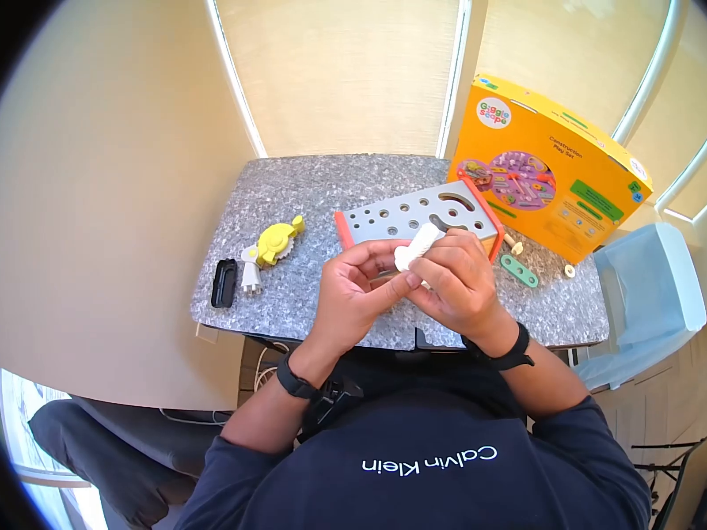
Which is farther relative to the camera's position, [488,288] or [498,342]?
[498,342]

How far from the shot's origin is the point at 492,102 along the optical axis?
35.2cm

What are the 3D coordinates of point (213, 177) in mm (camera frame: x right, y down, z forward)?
(-528, -325, 880)

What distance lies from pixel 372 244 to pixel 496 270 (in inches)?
14.64

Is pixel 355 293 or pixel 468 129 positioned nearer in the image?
pixel 355 293

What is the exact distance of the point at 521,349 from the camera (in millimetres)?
270

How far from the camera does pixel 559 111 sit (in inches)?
11.91

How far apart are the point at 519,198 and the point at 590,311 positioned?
0.319 metres

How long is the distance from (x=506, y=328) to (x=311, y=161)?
0.619 metres

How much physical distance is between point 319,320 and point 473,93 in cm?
43.0

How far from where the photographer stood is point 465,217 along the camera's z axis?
0.396m

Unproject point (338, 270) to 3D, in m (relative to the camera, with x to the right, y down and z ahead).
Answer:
(-0.015, 0.005, 0.268)

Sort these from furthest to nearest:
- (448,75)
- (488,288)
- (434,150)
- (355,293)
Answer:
(434,150) > (448,75) > (355,293) > (488,288)

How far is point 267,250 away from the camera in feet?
1.751

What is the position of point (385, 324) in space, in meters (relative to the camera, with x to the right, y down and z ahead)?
(0.058, 0.108, 0.485)

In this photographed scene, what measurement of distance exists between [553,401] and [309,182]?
67.7 centimetres

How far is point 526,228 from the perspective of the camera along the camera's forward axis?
0.531 m

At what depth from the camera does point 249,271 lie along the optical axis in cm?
51.4

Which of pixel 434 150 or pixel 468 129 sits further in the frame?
pixel 434 150

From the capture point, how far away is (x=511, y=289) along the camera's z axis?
490 millimetres

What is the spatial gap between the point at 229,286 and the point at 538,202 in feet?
2.184

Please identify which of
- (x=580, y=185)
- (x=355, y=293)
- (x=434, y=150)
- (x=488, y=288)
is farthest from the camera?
(x=434, y=150)

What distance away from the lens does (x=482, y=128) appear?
41.2 centimetres
